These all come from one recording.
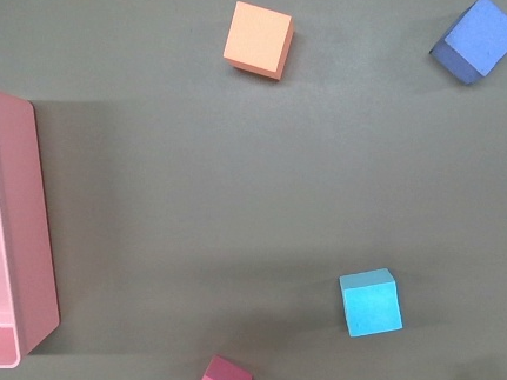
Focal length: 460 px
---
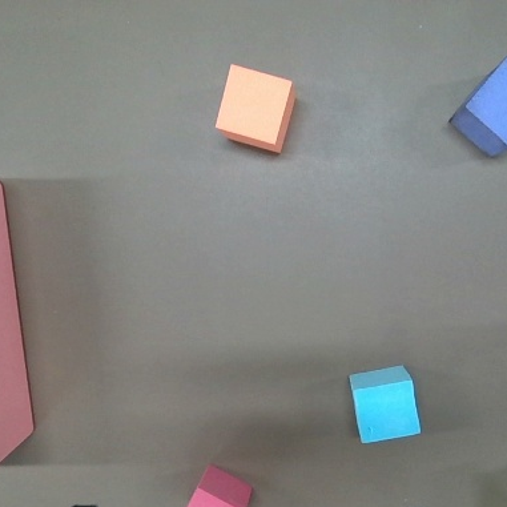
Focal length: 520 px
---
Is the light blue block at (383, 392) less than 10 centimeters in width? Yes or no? yes
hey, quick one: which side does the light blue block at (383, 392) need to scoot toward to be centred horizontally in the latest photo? left
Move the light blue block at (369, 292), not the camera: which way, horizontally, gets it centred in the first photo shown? left
